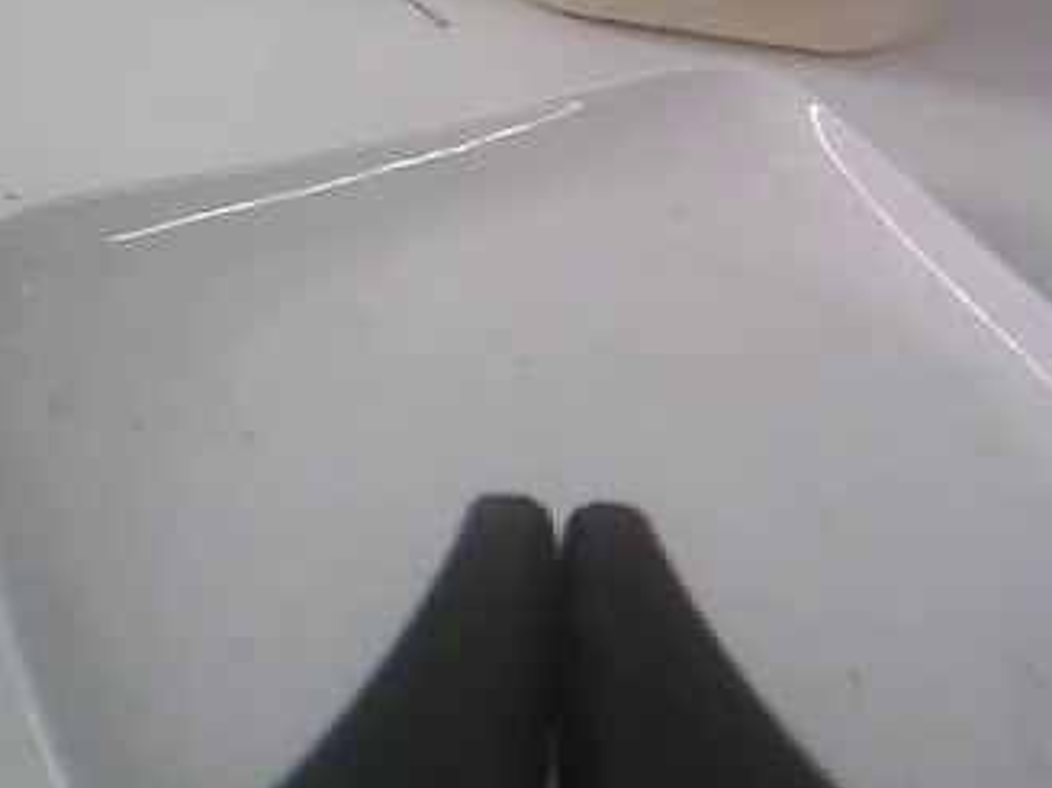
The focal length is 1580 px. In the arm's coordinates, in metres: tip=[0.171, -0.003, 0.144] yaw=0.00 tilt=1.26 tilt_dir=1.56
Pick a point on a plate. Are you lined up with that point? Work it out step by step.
Plate: pixel (825, 352)
Spot straight below the gripper: below the image
Offset right in the image ≈ 0.075 m
Offset up in the image ≈ 0.197 m
Image right, in the arm's axes = (cos(yaw), sin(yaw)) = (cos(0.00), sin(0.00)) = (1.000, 0.000)
Image up, in the arm's axes = (-sin(yaw), cos(yaw)) = (0.000, 1.000)
Move = offset right · image right + offset up · image up = 0.075 · (1.000, 0.000) + 0.197 · (0.000, 1.000) = (0.075, 0.197) m
Goal = tip + move = (0.171, -0.003) + (0.075, 0.197) = (0.246, 0.194) m
Distance to move = √(0.075² + 0.197²) = 0.211 m
Lined up (within 0.02 m)? 0.211 ≥ 0.02, so no
